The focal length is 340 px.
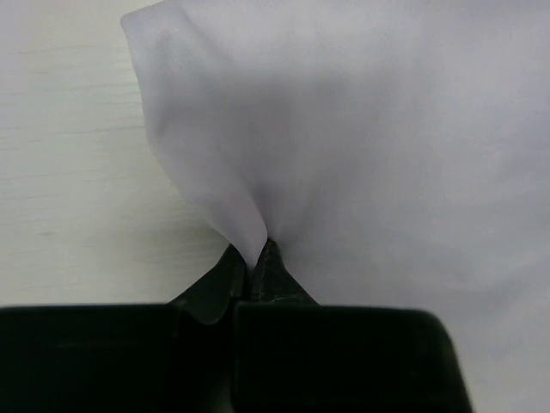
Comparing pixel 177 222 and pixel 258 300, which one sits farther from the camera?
pixel 177 222

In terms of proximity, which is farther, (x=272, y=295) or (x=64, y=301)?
(x=64, y=301)

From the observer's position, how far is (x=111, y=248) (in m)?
0.155

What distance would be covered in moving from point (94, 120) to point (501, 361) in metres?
0.225

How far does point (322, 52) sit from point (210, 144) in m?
0.058

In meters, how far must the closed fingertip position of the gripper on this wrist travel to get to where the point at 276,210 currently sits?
0.019

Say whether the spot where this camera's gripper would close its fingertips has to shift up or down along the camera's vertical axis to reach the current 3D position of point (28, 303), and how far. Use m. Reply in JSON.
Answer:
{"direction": "down", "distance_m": 0.029}

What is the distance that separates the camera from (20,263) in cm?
15.8

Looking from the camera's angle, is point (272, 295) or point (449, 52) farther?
point (449, 52)

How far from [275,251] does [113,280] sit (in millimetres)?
86

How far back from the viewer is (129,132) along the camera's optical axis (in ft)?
0.459

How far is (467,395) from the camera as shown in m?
0.031

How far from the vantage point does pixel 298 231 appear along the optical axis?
0.152 m

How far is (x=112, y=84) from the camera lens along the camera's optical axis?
5.30 inches

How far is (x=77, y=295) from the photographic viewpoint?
16.3 centimetres

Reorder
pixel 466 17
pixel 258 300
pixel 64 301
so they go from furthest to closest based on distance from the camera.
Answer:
1. pixel 64 301
2. pixel 466 17
3. pixel 258 300

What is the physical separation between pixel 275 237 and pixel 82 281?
0.095 m

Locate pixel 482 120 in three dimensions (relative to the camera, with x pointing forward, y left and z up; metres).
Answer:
(0.139, -0.089, 0.037)

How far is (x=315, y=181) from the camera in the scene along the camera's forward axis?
146mm

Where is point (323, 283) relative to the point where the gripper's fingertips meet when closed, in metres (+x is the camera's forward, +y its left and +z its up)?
(0.009, -0.031, -0.018)

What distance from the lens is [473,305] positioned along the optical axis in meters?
0.162

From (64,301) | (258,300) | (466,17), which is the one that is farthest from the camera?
(64,301)

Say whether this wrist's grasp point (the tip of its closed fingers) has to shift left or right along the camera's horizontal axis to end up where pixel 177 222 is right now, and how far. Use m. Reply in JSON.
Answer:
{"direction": "left", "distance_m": 0.035}

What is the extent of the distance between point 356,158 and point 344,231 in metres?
0.033

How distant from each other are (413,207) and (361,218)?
24 mm

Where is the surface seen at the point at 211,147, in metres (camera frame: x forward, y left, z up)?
(0.141, 0.024, 0.026)

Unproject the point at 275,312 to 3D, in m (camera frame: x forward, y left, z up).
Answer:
(0.034, -0.001, -0.010)
